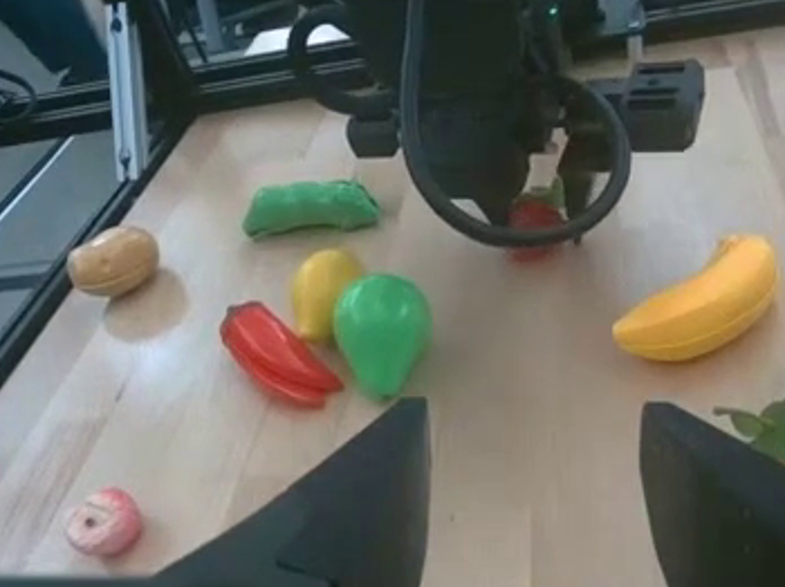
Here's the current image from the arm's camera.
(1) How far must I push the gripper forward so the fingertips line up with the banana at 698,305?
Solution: 8.7 inches.
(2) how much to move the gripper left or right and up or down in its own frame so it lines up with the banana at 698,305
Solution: Right: 3.7 inches, down: 2.0 inches.
